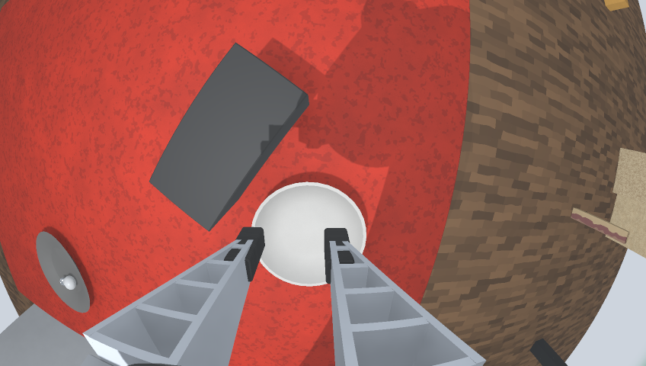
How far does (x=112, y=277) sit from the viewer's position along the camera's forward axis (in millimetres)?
259

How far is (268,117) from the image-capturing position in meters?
0.148

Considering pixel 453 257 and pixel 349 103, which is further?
pixel 453 257

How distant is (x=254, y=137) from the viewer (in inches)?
5.91

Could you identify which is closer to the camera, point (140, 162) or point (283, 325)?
point (140, 162)

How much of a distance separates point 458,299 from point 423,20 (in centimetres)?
165.2

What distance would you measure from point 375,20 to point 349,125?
0.362ft

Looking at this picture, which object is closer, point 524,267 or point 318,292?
point 318,292

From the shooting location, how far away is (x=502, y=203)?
47.68 inches

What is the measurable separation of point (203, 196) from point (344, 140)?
5.31 inches

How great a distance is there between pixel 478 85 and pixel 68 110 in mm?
1471

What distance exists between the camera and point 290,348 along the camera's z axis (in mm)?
292

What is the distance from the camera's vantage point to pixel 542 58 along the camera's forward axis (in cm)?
101.8

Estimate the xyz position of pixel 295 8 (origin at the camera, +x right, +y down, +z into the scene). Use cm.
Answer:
(-2.7, -16.7, 20.1)

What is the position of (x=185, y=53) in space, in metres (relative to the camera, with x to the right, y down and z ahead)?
(-0.138, -0.130, 0.205)

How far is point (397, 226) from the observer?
25.5 cm

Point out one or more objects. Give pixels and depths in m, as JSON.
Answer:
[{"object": "bowl", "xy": [303, 229], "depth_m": 0.247}, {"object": "box", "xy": [227, 136], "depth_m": 0.149}, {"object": "plate", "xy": [60, 270], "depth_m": 0.252}]

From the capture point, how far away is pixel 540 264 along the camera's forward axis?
4.446 feet
